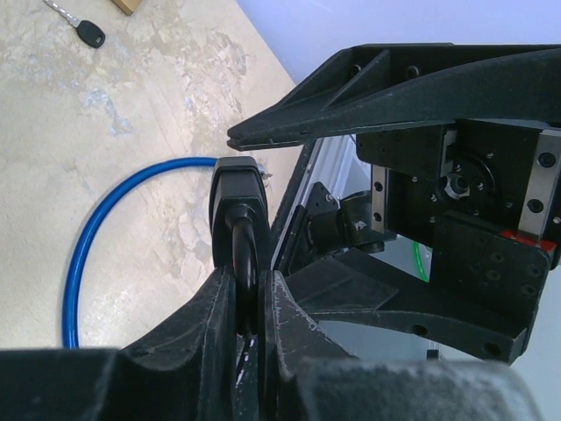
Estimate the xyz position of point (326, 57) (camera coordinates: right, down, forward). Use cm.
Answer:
(8.5, -28.5, 70.7)

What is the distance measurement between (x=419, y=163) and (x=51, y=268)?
31.0cm

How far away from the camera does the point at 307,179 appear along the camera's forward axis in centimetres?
66.7

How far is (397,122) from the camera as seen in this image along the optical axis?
0.475 ft

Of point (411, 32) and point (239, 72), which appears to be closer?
point (239, 72)

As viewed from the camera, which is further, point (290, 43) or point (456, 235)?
point (290, 43)

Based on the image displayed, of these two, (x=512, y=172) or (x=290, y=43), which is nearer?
(x=512, y=172)

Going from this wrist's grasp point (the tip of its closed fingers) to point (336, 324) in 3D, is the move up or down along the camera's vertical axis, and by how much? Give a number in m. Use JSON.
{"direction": "down", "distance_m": 0.162}

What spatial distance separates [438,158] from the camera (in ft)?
0.57

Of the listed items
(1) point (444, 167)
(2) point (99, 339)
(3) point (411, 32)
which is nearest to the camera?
(1) point (444, 167)

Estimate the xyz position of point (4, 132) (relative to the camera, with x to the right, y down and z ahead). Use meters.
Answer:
(-0.240, -0.068, 0.319)

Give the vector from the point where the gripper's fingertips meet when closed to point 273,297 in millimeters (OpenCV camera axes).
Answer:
(10, -1, -44)

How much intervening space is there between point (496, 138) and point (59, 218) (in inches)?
13.54

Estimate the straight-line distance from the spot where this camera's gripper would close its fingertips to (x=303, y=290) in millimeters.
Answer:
60

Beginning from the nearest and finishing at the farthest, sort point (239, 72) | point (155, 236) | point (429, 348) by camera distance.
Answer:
point (155, 236) < point (239, 72) < point (429, 348)

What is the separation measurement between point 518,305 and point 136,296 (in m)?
0.33

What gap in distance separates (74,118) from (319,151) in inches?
17.57

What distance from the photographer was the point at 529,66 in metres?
0.12

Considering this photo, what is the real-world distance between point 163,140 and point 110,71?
0.09m

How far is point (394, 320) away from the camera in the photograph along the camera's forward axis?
7.38 inches

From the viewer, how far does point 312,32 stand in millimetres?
681

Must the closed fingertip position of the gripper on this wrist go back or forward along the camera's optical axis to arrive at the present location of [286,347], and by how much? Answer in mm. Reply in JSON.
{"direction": "back", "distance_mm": 75}

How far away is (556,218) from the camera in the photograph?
6.19 inches

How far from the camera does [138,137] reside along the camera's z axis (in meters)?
0.42

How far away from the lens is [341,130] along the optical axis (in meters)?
0.15

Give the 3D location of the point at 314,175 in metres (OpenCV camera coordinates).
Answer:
(0.060, -0.062, 0.682)

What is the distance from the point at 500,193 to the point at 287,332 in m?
0.14
